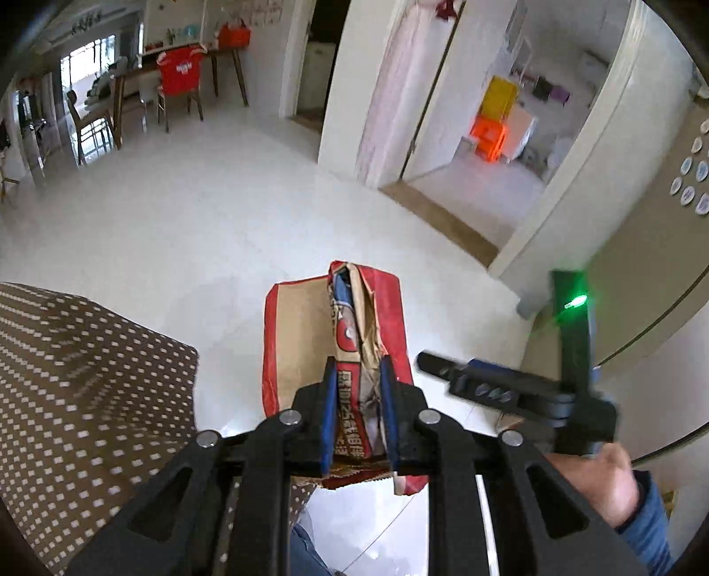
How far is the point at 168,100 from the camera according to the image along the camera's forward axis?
2.020 meters

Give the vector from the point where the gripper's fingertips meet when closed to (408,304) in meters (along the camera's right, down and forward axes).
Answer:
(0.221, -0.005, 0.986)

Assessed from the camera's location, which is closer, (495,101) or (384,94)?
(384,94)

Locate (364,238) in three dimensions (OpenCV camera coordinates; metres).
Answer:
(0.048, -0.284, 1.304)

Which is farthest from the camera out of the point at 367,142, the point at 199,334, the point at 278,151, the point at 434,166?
the point at 434,166

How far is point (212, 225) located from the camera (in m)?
1.147

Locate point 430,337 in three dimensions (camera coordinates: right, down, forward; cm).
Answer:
(29.7, 16.1, 104.1)

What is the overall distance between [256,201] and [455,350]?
119.5cm

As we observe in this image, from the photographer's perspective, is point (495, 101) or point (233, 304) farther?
point (495, 101)

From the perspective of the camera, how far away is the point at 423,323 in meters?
1.075

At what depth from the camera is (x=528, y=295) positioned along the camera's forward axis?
1.339 meters

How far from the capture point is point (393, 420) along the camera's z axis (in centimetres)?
7.9

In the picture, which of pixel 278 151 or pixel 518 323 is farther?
pixel 278 151

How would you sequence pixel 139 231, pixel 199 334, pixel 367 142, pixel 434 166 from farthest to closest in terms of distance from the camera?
pixel 434 166, pixel 367 142, pixel 139 231, pixel 199 334

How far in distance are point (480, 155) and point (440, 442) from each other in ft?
11.572

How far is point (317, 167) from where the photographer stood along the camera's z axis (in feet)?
5.407

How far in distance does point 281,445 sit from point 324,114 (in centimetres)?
305.2

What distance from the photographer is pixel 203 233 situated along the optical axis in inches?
43.60

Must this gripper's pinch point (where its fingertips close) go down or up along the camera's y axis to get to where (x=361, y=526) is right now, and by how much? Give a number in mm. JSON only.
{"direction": "down", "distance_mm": 631}

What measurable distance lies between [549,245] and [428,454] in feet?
4.770

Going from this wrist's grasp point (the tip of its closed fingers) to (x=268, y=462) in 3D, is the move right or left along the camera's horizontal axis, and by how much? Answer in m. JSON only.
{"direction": "left", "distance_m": 0.022}

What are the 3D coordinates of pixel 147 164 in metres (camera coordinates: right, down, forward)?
(-1.519, -0.969, 1.395)

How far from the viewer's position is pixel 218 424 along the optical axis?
0.678m

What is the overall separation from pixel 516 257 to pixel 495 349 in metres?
0.546

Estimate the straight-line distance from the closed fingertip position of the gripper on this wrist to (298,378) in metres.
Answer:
0.029

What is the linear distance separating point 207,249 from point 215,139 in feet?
4.316

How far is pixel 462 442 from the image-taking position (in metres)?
0.064
